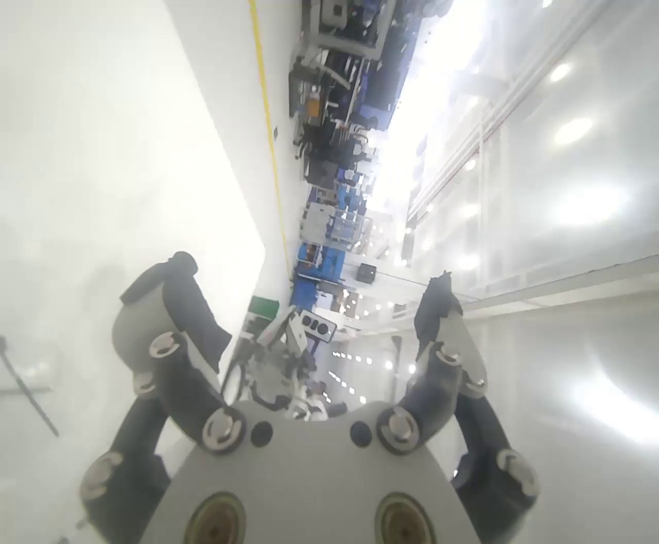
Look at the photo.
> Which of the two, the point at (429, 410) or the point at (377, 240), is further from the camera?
The point at (377, 240)
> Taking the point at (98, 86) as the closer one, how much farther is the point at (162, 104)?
About 74mm
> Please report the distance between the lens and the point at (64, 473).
About 263mm
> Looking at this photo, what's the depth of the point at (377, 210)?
About 7154mm
